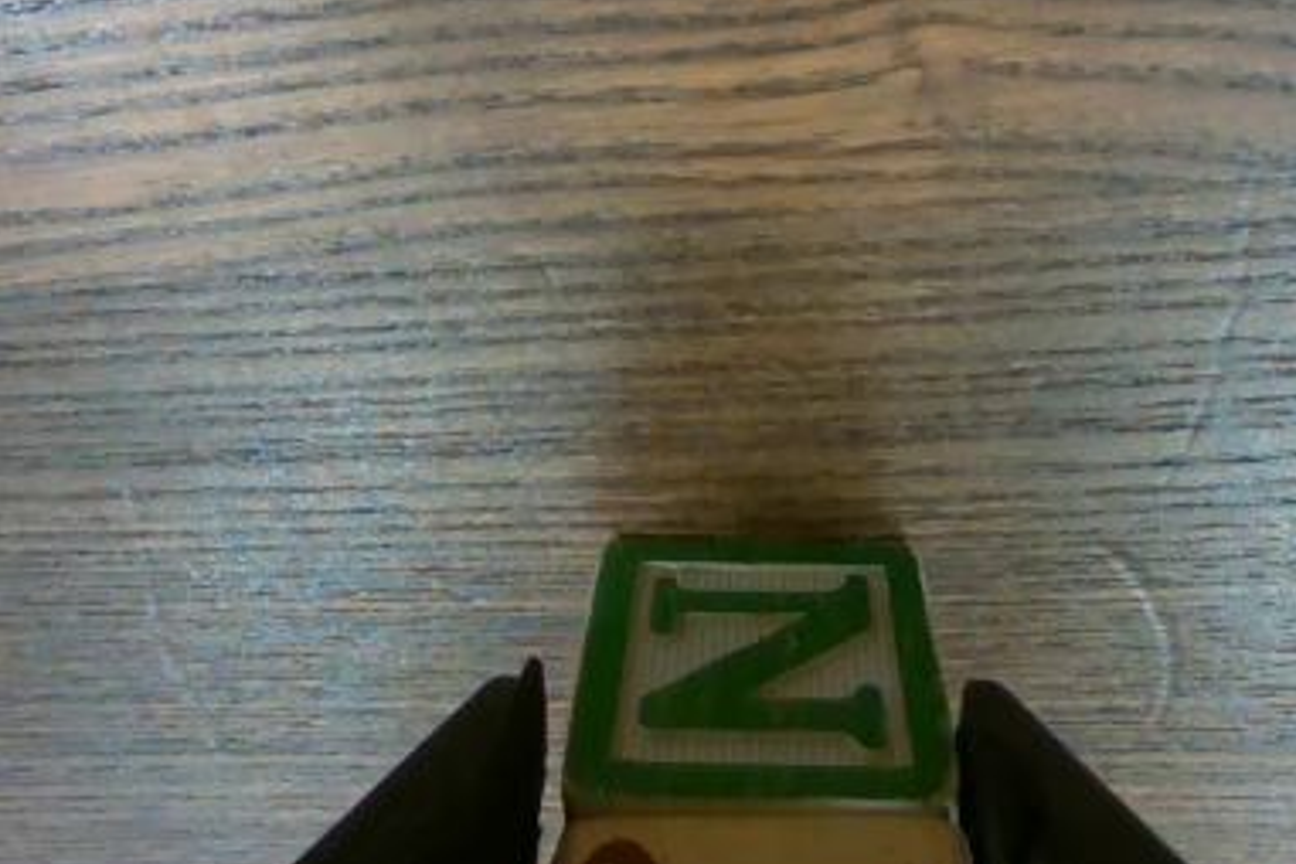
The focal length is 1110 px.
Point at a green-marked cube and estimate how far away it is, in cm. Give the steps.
Position in the image: (763, 699)
Endpoints: (579, 676), (940, 676)
Apparent size = 940 - 579 = 361 px
True size ≈ 2.8 cm
Depth = focal length * true size / apparent size = 1110 * 2.8 / 361 = 8.6 cm
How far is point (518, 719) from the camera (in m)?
0.087
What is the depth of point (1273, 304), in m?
0.093
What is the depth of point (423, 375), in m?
0.098
